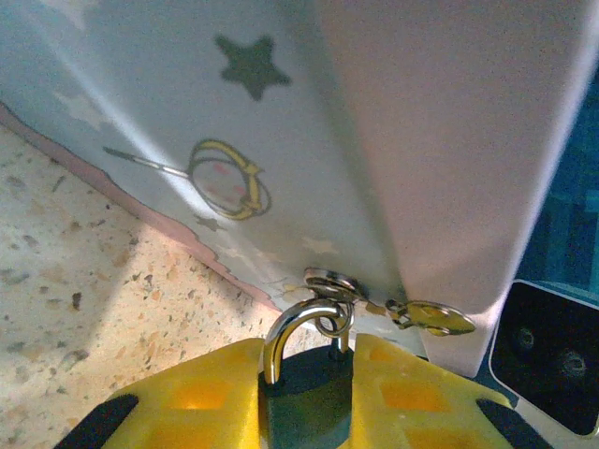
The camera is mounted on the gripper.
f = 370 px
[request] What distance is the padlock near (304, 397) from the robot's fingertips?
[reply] Approximately 0.014 m.
